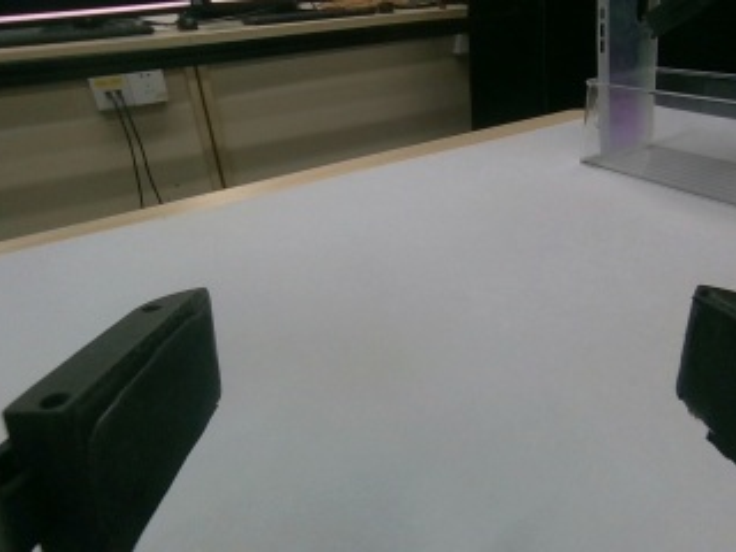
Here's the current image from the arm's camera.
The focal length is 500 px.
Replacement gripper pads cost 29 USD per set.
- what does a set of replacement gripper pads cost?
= A set costs 29 USD.
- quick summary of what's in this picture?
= Two dark gripper fingers sit over a mostly empty white tabletop, with a clear plastic container at the upper right and a desk and wall socket in the background.
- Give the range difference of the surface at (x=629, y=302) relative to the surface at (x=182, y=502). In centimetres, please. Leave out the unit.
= 7.9
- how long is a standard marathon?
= A marathon is about 42.2 km long.
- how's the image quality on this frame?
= It's fairly dim and a bit soft, with little fine detail.
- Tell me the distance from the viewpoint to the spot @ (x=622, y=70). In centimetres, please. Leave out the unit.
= 42.9
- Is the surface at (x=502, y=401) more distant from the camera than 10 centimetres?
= Yes.
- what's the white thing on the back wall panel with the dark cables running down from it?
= It's a wall power socket with cables plugged in.
